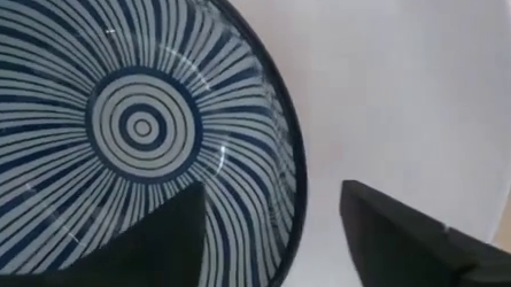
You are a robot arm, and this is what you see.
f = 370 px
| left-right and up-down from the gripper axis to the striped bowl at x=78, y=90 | 6.8 cm left; 2.2 cm up |
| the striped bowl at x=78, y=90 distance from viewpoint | 13.4 cm |
